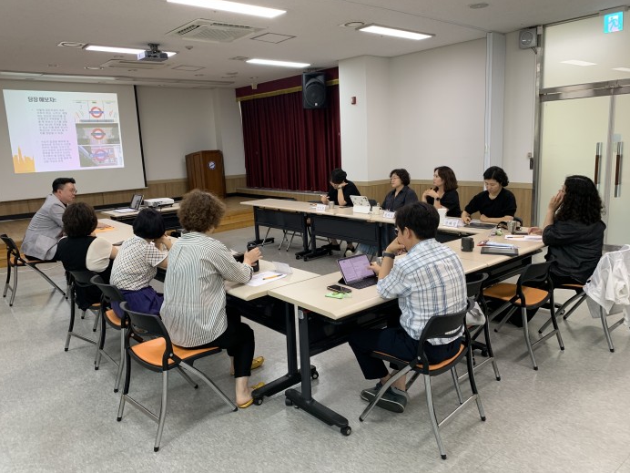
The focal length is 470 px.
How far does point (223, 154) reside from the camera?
1139 cm

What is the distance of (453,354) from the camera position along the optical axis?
2.39 meters

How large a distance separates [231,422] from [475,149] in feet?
19.0

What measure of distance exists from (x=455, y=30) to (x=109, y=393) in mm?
5818

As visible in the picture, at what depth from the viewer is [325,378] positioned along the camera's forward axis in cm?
307

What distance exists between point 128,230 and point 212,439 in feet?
11.0

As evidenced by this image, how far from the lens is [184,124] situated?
36.1 ft

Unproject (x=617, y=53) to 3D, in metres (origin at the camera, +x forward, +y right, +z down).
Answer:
(5.58, 3.60, -2.18)

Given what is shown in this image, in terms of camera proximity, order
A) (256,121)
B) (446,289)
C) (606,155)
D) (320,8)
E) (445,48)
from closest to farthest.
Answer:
(446,289) → (320,8) → (606,155) → (445,48) → (256,121)

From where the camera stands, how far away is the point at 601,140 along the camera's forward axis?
19.3ft

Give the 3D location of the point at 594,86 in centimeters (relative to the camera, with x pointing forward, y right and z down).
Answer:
(582, 348, -187)

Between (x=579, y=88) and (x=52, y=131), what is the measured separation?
884cm

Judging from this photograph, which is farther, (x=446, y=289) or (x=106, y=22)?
(x=106, y=22)

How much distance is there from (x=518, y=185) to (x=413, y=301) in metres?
5.10

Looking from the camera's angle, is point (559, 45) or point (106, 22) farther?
point (559, 45)

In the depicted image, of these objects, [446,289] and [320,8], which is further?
[320,8]

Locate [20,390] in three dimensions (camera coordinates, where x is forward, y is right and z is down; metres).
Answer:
(3.09, -1.94, 1.01)

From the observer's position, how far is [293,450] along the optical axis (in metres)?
2.35

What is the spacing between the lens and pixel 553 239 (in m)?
3.42

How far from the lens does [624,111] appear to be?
5.63m

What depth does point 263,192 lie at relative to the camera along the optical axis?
36.9 ft

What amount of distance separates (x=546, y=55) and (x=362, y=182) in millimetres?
3295

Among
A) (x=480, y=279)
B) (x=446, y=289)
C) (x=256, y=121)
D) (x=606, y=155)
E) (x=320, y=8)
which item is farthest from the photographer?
(x=256, y=121)
